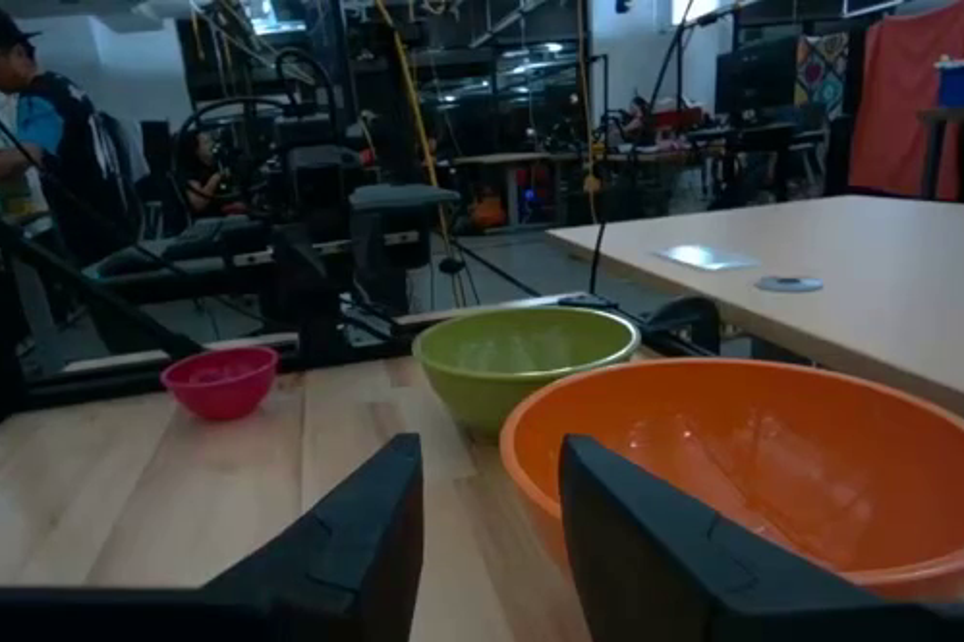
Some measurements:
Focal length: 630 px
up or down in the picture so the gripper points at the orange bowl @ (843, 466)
down
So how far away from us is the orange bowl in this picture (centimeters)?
32.4 centimetres
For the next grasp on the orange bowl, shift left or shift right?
right
